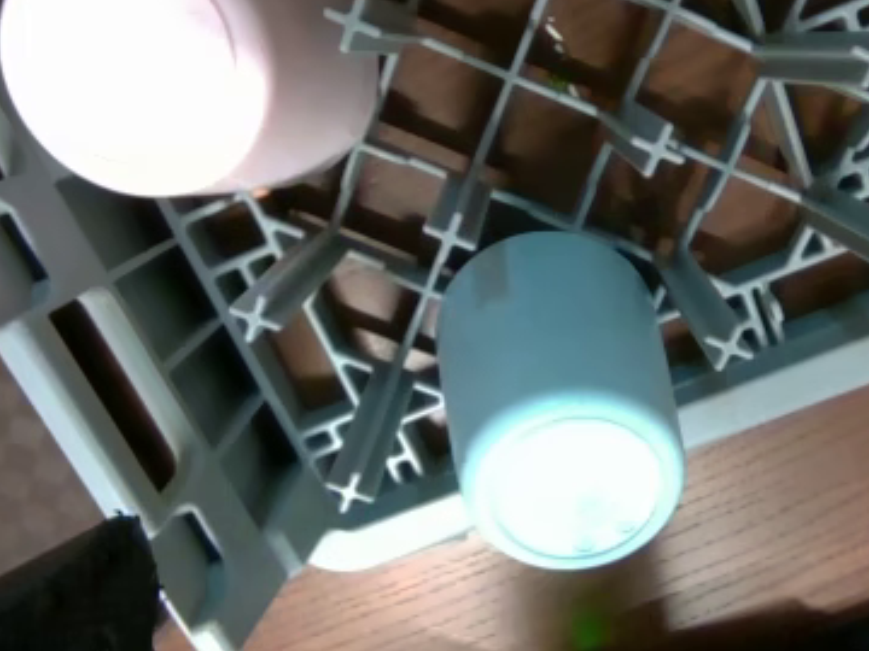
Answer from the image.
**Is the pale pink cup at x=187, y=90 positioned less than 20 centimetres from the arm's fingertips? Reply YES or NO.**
YES

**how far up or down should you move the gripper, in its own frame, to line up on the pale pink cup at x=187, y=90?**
up by 4.3 centimetres

